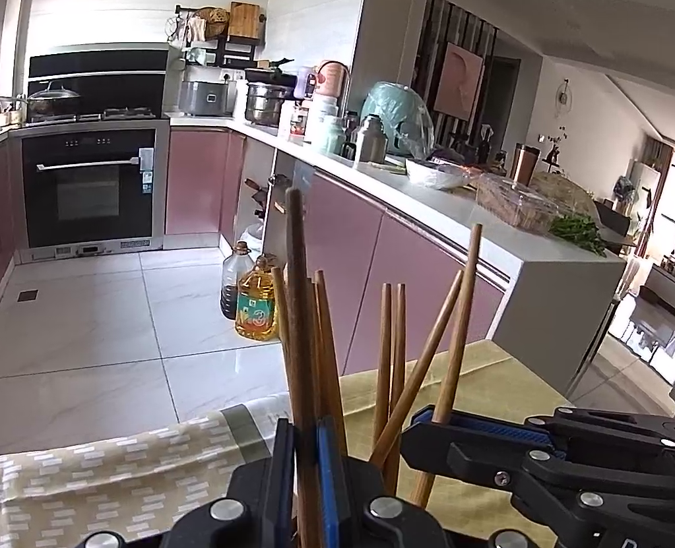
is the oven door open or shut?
shut

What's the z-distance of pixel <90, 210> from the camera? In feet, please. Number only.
6.3

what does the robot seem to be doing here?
It seems to be picking up or sorting wooden chopsticks with its grippers.

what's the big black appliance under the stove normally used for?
It's normally used for baking or roasting food.

